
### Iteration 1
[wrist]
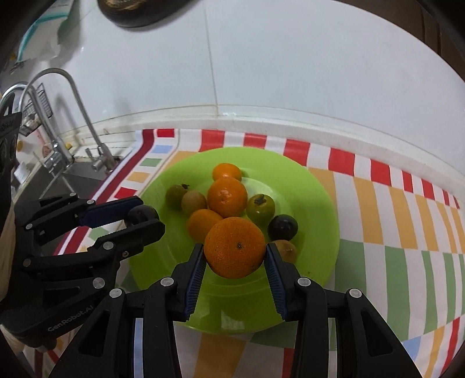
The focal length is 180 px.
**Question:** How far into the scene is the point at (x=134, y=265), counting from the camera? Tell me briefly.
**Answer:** 0.141 m or so.

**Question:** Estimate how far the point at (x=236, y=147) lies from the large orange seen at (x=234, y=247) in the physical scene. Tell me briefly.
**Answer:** They're about 0.169 m apart.

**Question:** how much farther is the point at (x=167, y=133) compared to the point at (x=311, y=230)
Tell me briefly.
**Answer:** Close to 0.136 m.


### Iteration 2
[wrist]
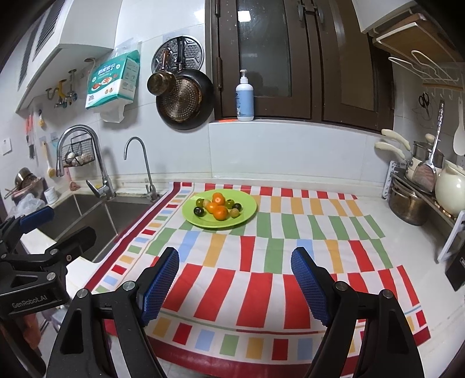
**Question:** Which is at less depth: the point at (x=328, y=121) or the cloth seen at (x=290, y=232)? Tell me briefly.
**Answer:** Pretty sure it's the cloth seen at (x=290, y=232).

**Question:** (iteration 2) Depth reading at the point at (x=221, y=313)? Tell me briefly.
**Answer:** I'd estimate 0.248 m.

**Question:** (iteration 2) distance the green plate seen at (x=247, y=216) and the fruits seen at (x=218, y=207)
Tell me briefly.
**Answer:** Approximately 0.082 m.

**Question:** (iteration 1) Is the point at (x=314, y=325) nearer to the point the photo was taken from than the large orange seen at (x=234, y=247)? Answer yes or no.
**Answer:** Yes

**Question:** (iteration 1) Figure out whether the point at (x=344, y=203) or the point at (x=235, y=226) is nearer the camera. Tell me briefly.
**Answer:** That would be the point at (x=235, y=226).

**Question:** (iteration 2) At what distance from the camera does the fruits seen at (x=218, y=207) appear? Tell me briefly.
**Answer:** Roughly 0.481 m from the viewpoint.

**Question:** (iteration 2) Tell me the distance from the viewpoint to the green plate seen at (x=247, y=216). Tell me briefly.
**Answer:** 0.469 m or so.

